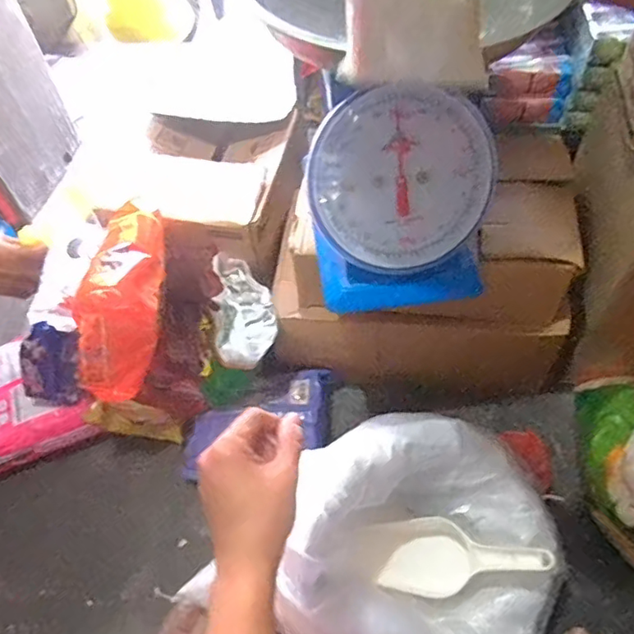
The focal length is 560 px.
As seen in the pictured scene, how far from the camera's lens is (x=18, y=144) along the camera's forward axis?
3.738ft

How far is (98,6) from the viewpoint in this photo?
2088mm

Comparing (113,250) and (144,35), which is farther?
(144,35)

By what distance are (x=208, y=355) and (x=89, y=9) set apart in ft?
6.025

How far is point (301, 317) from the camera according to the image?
0.833 m

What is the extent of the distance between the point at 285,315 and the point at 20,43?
0.844 m

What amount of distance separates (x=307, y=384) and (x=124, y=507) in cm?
33.6

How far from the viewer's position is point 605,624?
70.9 centimetres

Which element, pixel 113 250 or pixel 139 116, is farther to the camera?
pixel 139 116

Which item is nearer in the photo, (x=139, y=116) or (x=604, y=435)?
(x=604, y=435)

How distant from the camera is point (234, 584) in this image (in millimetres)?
340

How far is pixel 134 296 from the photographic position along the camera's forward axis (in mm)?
682

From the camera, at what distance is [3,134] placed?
1094 millimetres

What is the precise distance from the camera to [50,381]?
0.823 metres

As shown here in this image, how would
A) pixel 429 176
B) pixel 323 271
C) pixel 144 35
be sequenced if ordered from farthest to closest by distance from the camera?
pixel 144 35 > pixel 323 271 > pixel 429 176

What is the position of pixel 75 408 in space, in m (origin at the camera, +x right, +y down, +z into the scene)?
(-0.368, 0.139, 0.853)

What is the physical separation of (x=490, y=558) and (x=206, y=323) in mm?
529

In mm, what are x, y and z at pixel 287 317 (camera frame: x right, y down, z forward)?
(-43, 1, 836)

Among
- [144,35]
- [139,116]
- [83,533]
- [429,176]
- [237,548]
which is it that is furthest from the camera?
[144,35]

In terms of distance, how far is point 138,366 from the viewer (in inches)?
30.22

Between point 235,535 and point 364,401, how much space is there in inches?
23.94

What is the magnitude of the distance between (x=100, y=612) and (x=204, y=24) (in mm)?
2047

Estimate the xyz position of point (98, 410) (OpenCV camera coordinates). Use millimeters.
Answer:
(-320, 137, 823)
